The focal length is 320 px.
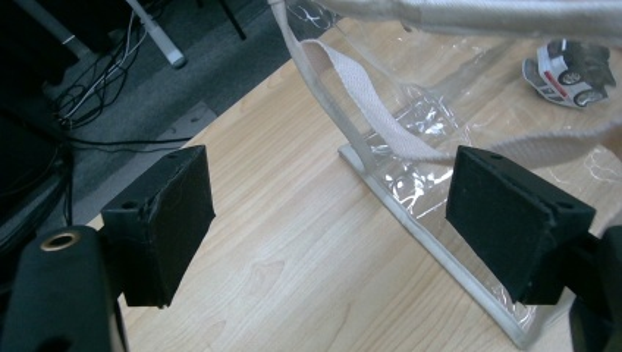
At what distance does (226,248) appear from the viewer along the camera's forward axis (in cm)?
28.8

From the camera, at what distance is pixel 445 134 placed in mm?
285

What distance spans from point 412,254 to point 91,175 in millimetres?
1409

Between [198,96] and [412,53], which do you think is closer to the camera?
[412,53]

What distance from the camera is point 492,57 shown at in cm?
31.0

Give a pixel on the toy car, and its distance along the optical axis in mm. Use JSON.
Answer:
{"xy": [571, 68], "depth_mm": 247}

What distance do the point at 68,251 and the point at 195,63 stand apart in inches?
60.63

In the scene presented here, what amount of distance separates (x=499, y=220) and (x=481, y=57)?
0.957 feet

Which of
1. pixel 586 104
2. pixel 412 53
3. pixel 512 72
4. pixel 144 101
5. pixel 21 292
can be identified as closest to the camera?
pixel 21 292

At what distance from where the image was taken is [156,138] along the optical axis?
4.203ft

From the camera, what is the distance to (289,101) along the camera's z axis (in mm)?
351

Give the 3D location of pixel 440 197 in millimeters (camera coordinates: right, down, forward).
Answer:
(108, 18, 261)

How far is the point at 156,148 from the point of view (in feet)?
4.121

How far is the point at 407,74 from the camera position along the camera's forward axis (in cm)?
32.6

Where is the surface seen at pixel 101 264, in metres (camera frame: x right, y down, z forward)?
(-0.040, 0.017, 0.061)

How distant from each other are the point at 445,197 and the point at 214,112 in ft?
3.779

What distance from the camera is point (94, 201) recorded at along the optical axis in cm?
120.8

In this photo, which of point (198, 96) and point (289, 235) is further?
point (198, 96)
